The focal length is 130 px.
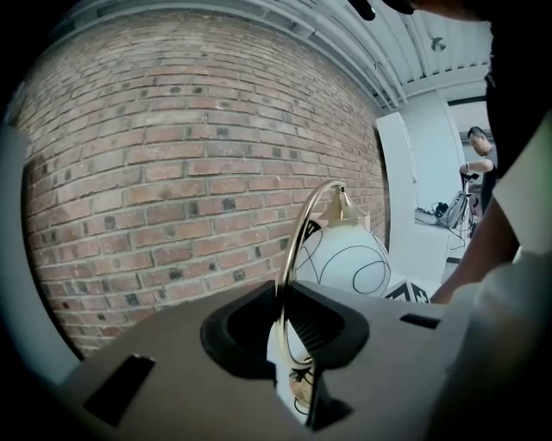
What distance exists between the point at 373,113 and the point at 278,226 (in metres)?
1.888

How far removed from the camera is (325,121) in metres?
0.602

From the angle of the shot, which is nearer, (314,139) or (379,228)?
(314,139)

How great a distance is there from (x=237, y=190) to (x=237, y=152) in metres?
0.126

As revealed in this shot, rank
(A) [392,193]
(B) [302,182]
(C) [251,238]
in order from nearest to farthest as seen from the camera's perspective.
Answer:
(C) [251,238], (B) [302,182], (A) [392,193]

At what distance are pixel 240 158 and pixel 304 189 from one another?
282 millimetres

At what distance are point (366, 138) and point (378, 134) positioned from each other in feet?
1.594

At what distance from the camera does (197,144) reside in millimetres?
319

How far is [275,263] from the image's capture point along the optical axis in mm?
474

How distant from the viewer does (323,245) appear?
0.145 metres

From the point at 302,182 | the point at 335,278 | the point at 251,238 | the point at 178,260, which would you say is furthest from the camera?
the point at 302,182

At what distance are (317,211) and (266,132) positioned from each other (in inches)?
15.53

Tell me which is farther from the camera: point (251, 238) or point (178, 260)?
point (251, 238)

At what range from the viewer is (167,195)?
291mm

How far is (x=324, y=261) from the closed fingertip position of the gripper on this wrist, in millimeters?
48

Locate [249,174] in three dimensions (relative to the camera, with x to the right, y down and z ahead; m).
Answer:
(-0.091, -0.148, 0.410)

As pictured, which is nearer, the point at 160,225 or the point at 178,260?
the point at 160,225

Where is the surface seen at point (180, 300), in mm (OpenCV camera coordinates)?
(-296, 249, 306)

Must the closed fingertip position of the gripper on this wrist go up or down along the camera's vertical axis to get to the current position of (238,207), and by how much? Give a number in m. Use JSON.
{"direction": "up", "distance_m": 0.091}

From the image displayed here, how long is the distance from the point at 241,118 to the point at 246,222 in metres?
0.366

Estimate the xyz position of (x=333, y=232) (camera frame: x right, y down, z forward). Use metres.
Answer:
(0.066, 0.016, 0.146)

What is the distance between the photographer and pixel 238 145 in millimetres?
383

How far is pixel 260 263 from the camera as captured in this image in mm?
442

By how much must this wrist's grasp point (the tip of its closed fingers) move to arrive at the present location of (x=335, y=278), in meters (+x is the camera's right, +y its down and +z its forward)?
(0.050, 0.007, 0.008)

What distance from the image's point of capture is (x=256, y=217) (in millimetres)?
429

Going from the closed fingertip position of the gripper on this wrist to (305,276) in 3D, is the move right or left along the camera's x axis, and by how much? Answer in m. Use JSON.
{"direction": "right", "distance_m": 0.025}

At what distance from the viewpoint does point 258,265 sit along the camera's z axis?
1.440 ft
